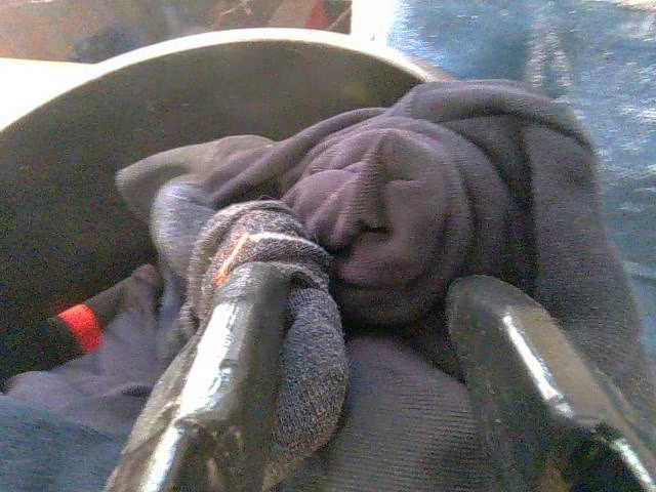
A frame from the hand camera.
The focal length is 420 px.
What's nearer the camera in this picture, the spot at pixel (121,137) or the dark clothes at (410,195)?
In the comparison between the spot at pixel (121,137) and the dark clothes at (410,195), the closer to the camera is the dark clothes at (410,195).

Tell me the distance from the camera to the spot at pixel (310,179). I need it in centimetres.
Relative to the camera, the spot at pixel (310,179) sits at a depth of 15 cm.

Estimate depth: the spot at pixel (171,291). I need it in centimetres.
The distance from the camera to the spot at pixel (171,291) comes out to 23 cm.

